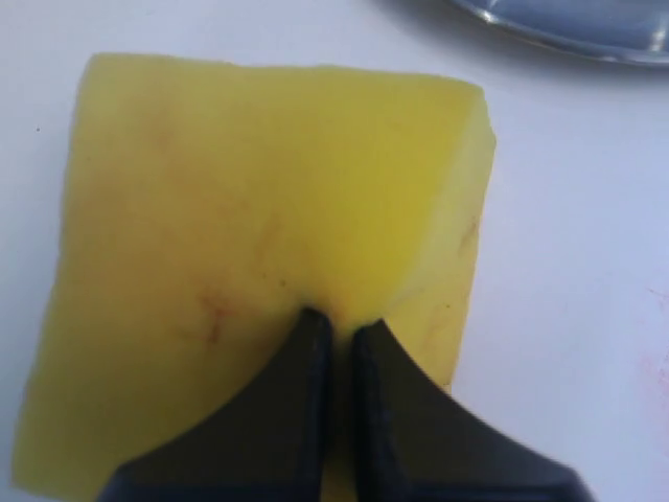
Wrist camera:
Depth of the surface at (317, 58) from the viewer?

Looks like 18.2 cm.

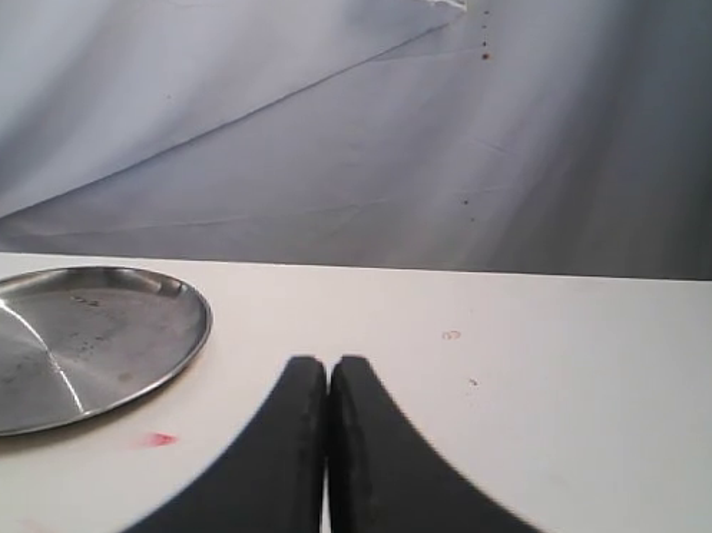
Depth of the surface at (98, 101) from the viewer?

Looks like 117.6 cm.

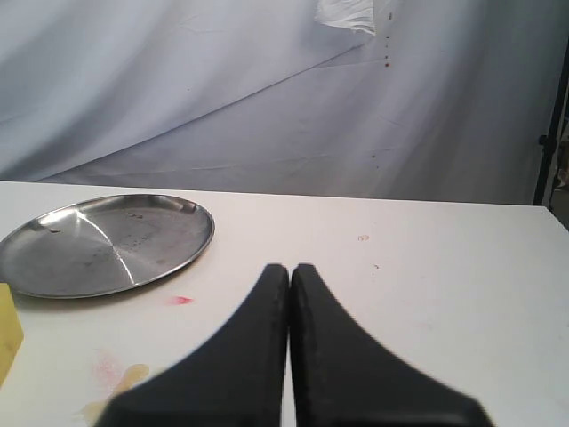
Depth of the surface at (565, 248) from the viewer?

Looks like 57.2 cm.

